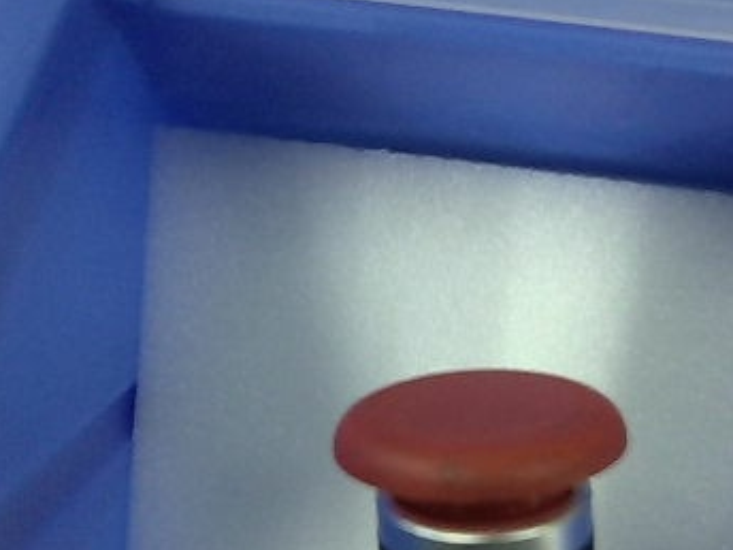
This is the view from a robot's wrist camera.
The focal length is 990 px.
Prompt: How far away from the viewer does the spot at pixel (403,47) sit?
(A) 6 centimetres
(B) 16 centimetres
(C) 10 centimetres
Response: B

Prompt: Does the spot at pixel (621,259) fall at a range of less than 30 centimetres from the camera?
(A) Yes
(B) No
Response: A

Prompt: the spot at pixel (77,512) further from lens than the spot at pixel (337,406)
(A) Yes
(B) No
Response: B

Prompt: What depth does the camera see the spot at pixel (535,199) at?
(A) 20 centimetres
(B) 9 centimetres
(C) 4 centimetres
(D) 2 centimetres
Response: A

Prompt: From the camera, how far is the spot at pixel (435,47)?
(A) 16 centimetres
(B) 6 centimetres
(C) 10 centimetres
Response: A

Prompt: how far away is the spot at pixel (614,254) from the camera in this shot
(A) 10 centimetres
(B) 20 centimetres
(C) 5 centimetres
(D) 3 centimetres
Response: B

